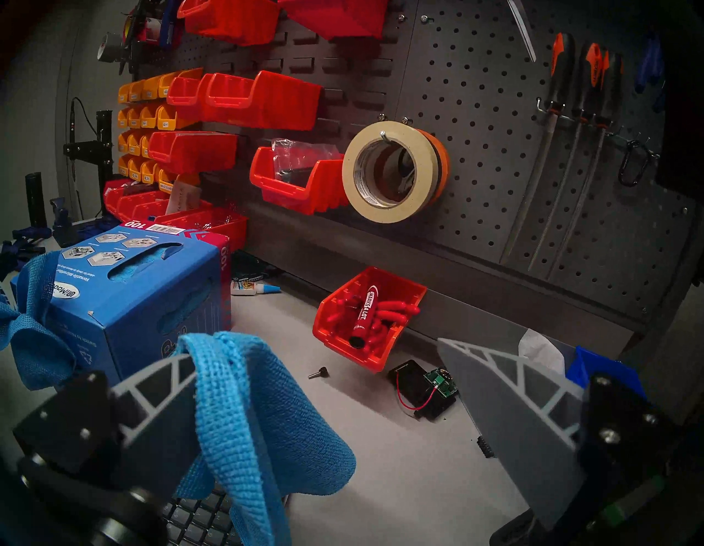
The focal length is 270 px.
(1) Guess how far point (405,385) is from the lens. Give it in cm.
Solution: 41.1 cm.
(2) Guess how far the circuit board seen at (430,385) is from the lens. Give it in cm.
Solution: 37.7 cm.
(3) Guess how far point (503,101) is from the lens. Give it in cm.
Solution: 31.4 cm.
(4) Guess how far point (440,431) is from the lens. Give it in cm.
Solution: 36.5 cm.
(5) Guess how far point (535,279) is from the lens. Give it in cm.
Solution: 36.3 cm.
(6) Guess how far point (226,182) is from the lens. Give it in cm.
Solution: 61.3 cm.
